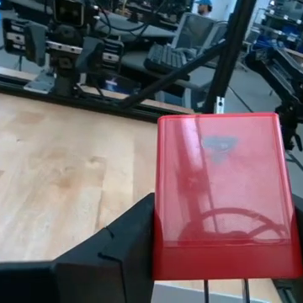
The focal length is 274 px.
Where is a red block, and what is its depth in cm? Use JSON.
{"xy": [224, 195], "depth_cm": 8.8}
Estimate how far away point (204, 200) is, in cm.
8.7
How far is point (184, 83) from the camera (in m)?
0.904
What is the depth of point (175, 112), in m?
0.778
